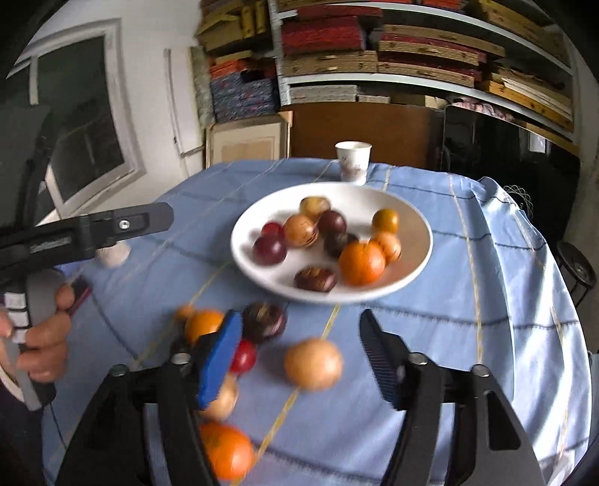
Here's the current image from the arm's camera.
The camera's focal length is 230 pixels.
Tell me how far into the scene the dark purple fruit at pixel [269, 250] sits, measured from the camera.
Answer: 10.1 inches.
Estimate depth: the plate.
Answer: 14.5 inches or so.
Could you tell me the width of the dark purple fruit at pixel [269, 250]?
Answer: 1.5 inches, roughly.
